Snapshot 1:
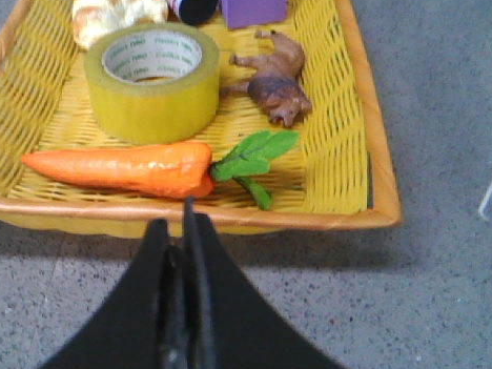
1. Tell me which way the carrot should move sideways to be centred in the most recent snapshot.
Right.
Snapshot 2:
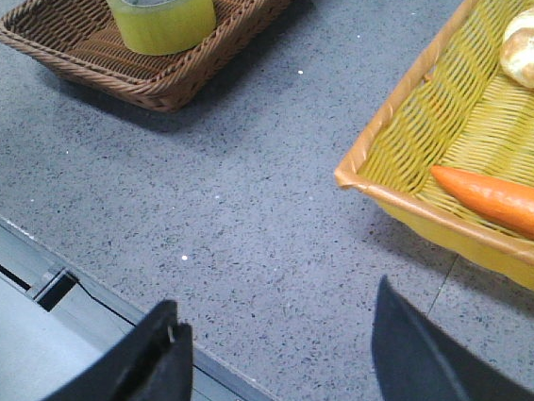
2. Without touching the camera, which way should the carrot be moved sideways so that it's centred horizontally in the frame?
Left.
